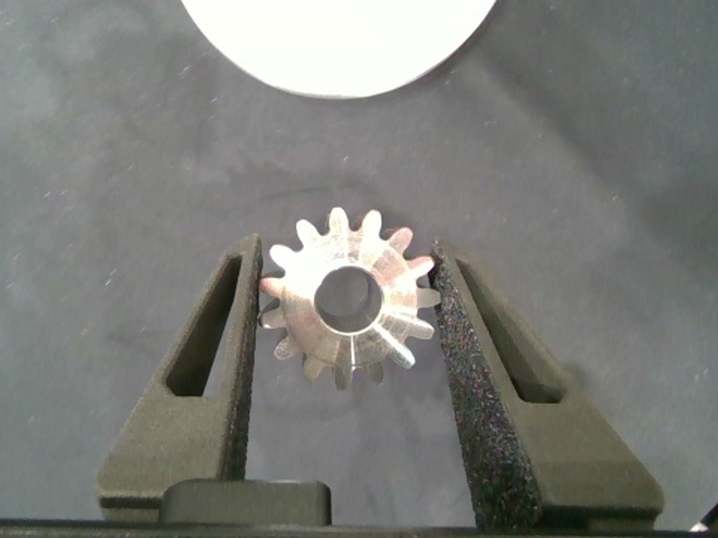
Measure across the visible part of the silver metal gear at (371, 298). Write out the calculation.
Physical span ≈ 3.7 cm
Endpoints: (277, 298), (439, 298)
Span in the image = 439 - 277 = 162 px
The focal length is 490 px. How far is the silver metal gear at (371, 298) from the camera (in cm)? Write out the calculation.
Distance from the camera = focal length × physical span / span in the image = 490 × 3.7 / 162 = 11.2 cm
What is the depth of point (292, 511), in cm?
6.1
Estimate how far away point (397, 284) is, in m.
0.11
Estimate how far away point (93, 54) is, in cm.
19.8
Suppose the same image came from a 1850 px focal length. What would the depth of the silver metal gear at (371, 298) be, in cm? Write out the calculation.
Distance from the camera = focal length × physical span / span in the image = 1850 × 3.7 / 162 = 42.3 cm
